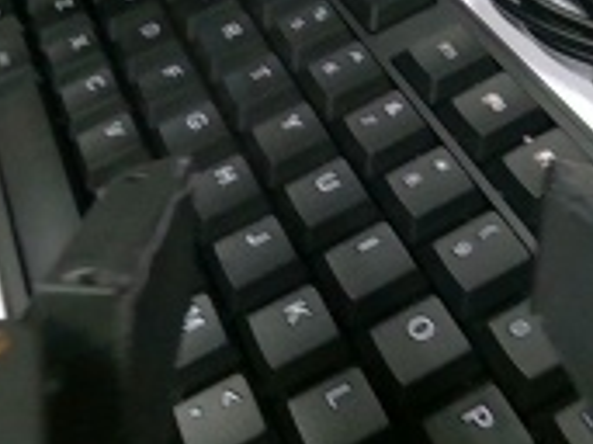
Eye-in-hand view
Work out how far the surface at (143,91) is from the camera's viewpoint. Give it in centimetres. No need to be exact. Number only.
19
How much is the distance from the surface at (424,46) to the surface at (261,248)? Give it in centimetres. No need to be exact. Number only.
6
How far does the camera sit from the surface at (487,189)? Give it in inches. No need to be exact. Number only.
6
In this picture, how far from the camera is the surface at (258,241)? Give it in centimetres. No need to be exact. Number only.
16
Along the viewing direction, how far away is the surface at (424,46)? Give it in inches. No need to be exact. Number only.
7
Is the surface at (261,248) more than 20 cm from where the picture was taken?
no
